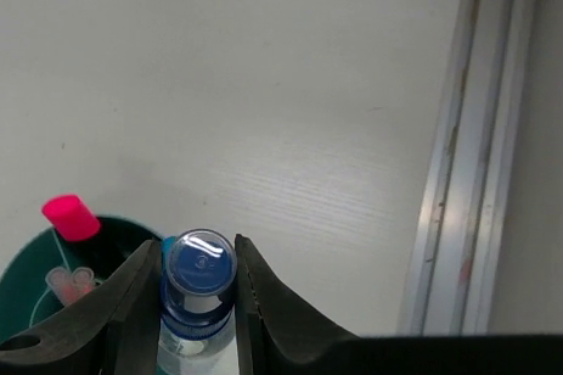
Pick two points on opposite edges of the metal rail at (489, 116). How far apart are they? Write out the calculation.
Physical span ≈ 7.0 cm
Edges: (442, 108), (518, 122)
Span in the image = √((518 - 442)² + (122 - 108)²) = 77 px
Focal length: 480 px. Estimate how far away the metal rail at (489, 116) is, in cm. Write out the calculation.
Depth = focal length × physical span / span in the image = 480 × 7.0 / 77 = 43.6 cm
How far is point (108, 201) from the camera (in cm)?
43.0
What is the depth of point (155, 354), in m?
0.121
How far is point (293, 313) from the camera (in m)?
0.087
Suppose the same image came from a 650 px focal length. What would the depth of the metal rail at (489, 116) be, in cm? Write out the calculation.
Depth = focal length × physical span / span in the image = 650 × 7.0 / 77 = 59.1 cm
